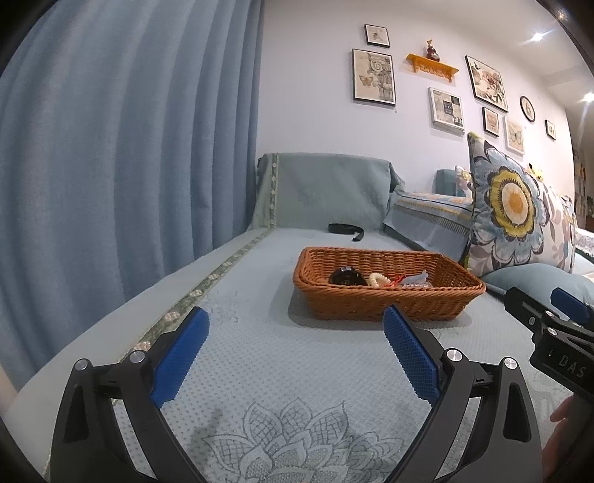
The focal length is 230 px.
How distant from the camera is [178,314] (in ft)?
0.980

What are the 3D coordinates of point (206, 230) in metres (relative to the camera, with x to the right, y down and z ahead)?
(-0.336, -0.057, 0.813)

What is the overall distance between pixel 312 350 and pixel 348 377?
57 millimetres

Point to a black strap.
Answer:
(345, 230)

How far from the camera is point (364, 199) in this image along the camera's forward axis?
48.46 inches

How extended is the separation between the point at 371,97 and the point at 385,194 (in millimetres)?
697

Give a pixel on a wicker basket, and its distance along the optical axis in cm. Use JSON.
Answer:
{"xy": [386, 297], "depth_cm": 25.5}

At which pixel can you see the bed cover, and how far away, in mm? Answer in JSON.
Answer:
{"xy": [259, 364], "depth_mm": 211}

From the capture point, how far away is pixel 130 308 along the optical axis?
0.303 meters

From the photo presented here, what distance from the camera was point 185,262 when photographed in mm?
689

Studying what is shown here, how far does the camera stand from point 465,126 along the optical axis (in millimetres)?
1218

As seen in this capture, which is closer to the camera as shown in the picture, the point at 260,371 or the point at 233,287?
the point at 260,371

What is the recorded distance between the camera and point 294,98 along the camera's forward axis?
130.2cm

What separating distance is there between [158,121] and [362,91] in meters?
1.341

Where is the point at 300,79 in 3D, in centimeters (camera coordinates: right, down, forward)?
(2.8, -113.6, 126.5)

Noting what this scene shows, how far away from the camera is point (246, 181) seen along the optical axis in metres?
1.302

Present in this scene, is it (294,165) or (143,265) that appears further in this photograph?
(294,165)

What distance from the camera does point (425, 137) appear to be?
1287mm

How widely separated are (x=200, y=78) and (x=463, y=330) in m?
1.027

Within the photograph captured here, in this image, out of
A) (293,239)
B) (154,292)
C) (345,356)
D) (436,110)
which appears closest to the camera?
(345,356)
